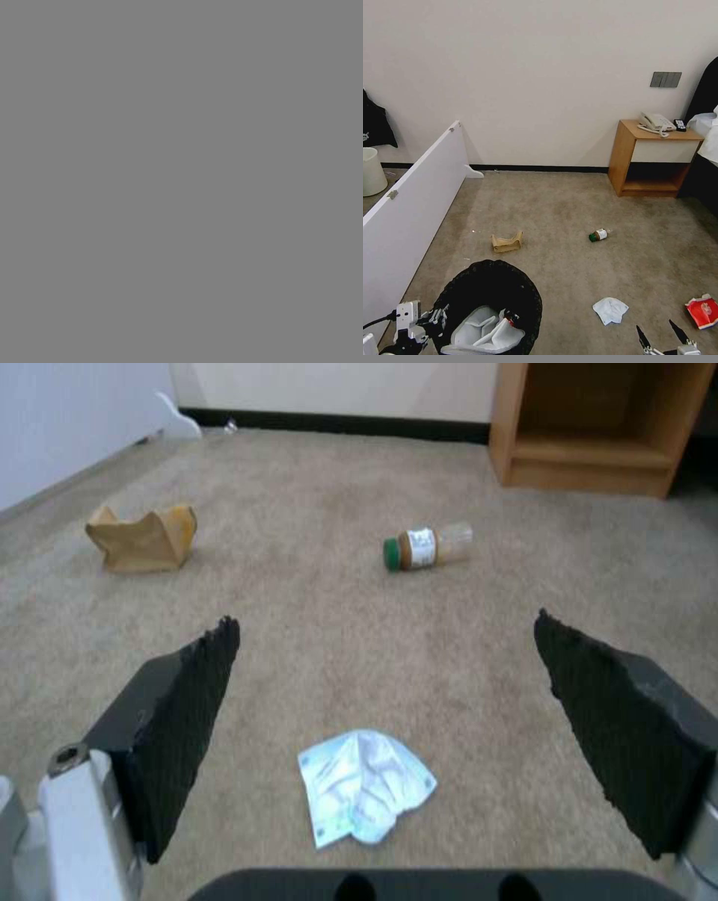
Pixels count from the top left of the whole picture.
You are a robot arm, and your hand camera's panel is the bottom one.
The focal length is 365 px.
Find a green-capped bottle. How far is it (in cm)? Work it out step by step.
Pixel: (426, 547)
Endpoints: (382, 555), (472, 540)
Apparent size = sqrt((472 - 382)**2 + (555 - 540)**2) = 91 px
Physical size ~ 17.3 cm
Depth = focal length * physical size / apparent size = 365 * 17.3 / 91 = 69.4 cm
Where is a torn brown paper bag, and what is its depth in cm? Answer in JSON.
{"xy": [142, 539], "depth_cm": 63.0}
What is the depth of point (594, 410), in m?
1.081
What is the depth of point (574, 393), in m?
1.073
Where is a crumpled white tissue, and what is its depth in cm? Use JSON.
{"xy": [364, 785], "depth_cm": 36.5}
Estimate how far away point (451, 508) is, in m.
0.859
